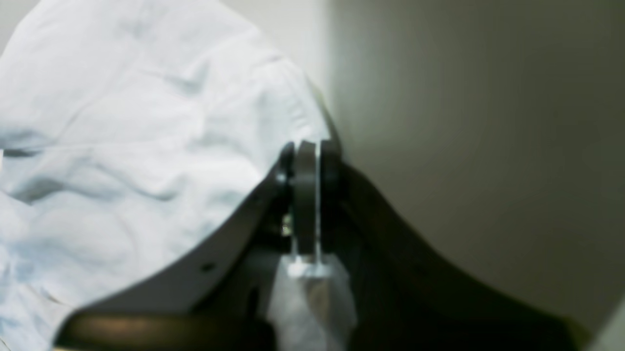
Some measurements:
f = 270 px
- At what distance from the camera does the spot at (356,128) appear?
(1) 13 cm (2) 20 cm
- 1
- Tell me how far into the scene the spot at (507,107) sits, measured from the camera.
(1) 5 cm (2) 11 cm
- 2
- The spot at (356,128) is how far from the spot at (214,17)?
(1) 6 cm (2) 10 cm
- 2
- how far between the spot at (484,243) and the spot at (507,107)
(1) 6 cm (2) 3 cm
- 1
